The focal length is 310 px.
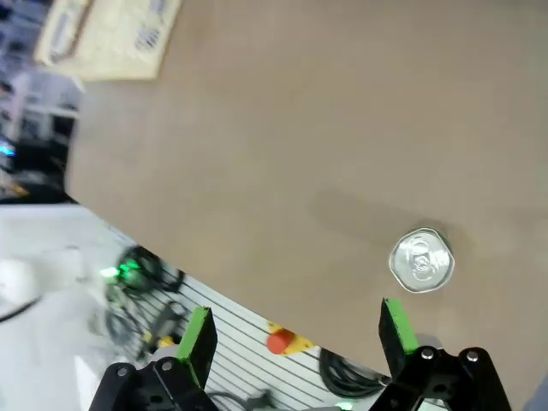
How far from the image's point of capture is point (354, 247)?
0.364 meters

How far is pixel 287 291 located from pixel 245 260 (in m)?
0.078

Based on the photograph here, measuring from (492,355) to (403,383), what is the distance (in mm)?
308

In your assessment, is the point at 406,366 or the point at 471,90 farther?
the point at 471,90

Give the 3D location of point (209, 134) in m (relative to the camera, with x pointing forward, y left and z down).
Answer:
(0.484, 0.091, -0.130)

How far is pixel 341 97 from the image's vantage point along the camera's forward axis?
367 mm

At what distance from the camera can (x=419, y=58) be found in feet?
0.991

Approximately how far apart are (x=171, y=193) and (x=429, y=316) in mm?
442

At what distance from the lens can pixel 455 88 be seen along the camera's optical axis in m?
0.281

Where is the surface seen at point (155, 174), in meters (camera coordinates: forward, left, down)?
(0.552, 0.206, -0.075)

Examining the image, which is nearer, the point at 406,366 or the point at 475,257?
the point at 406,366

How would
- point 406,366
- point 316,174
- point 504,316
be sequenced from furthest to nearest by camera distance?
point 316,174 → point 504,316 → point 406,366

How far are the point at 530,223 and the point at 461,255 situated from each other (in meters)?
0.089

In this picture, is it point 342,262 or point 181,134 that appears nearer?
point 342,262

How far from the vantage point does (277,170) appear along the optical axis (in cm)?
41.8

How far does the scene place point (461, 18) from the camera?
0.854 ft

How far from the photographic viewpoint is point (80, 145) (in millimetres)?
720

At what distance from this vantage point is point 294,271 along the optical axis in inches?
16.07

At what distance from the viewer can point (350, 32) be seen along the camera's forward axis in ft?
1.149

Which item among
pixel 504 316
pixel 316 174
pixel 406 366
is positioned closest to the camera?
pixel 406 366

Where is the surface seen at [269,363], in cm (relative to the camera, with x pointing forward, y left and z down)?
(56.2, -0.7, 29.0)

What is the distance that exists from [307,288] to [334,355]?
15.5 cm

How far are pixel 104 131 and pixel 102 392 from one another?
711 mm
